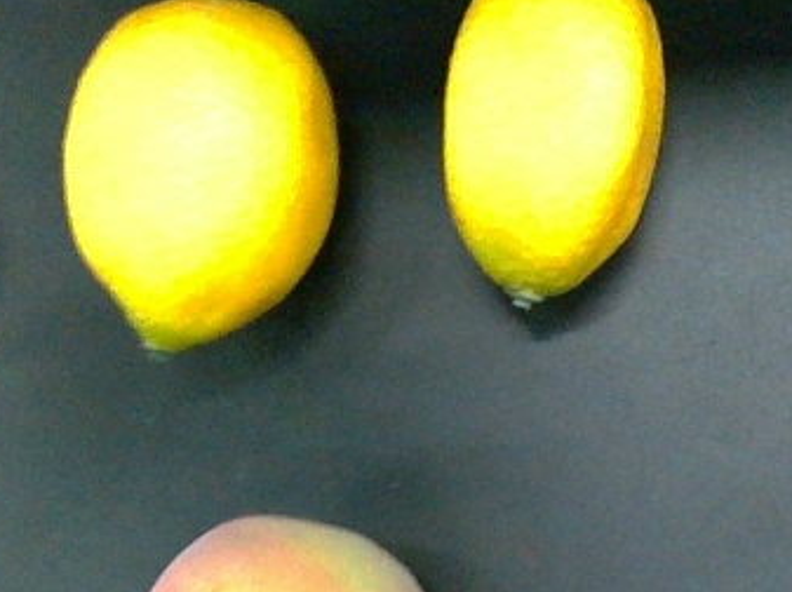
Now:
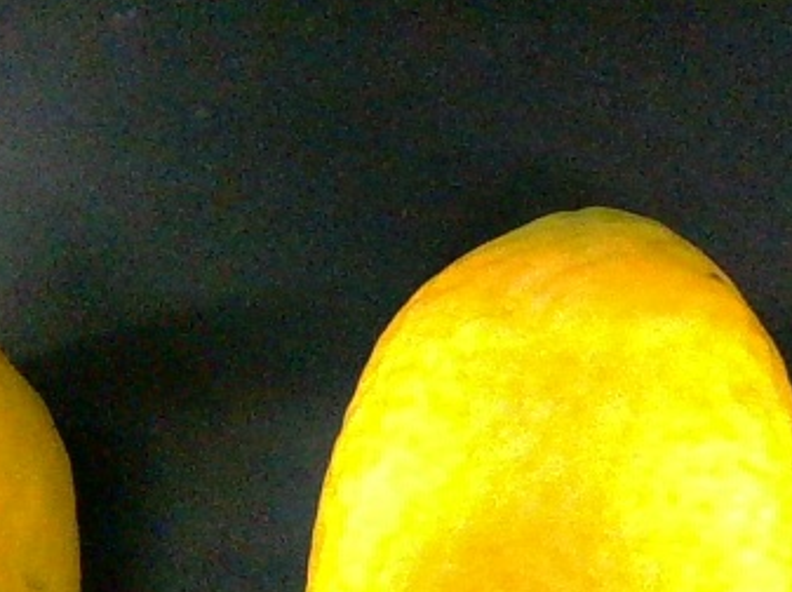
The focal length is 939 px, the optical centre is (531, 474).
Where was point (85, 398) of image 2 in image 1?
[347, 144]
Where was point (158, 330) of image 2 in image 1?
[381, 109]
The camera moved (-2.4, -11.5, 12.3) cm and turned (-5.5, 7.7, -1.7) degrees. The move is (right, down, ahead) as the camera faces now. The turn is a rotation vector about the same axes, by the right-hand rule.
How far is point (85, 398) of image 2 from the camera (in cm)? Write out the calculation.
In image 1: (347, 144)
Lens distortion: small
Without the rotation = (347, 144) rotated by (5.5, -7.7, 1.7) degrees = (213, 16)
Parallax in y = 16 - 398 = -382 px
Pixels from centre = 16 - 474 = -458 px
Depth = (focal length * move down - pixels from centre * move ahead) / parallax = (939 * (-11.5) - (-458) * 12.3) / (-382) = (-10798.5 - (-5633.4)) / (-382) = -5165.1 / (-382) = 13.5 cm
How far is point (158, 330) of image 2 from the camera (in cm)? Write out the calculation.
In image 1: (381, 109)
Lens distortion: small
Without the rotation = (381, 109) rotated by (5.5, -7.7, 1.7) degrees = (251, -20)
Parallax in y = -20 - 330 = -350 px
Pixels from centre = -20 - 474 = -494 px
Depth = (focal length * move down - pixels from centre * move ahead) / parallax = (939 * (-11.5) - (-494) * 12.3) / (-350) = (-10798.5 - (-6076.2)) / (-350) = -4722.3 / (-350) = 13.5 cm
